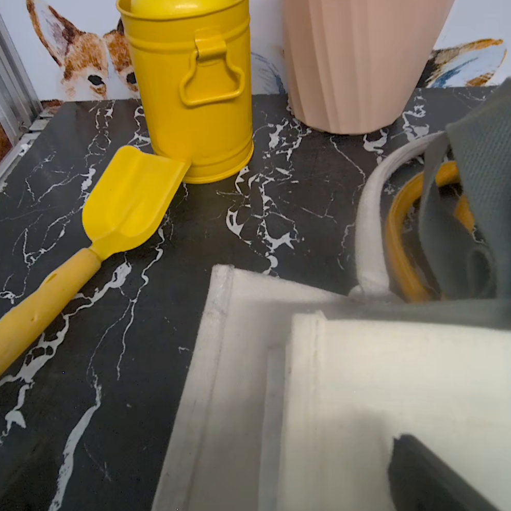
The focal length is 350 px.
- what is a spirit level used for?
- it's used to check whether a surface is perfectly horizontal or vertical.
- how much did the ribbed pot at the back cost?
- i can't tell what the pot cost from a photo.
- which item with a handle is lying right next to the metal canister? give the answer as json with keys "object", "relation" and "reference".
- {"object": "scoop", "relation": "next to", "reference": "canister"}
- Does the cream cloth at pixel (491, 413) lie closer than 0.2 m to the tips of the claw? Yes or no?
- yes
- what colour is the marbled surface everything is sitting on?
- it's black with white veins.
